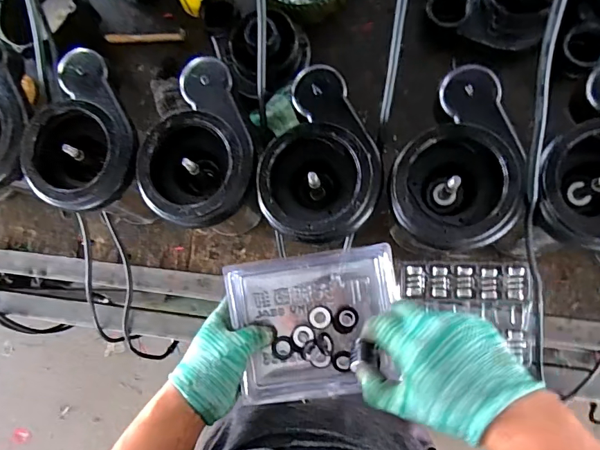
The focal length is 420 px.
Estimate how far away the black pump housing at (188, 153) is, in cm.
45.3
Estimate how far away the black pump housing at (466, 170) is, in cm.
41.2
